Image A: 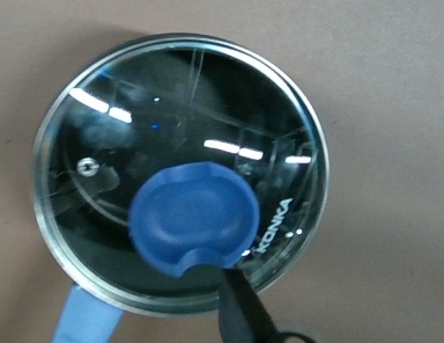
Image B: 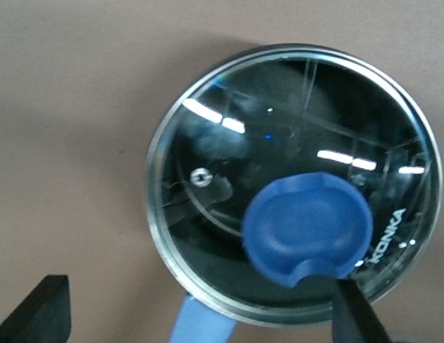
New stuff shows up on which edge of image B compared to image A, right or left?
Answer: Left.
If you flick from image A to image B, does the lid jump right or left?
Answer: Right.
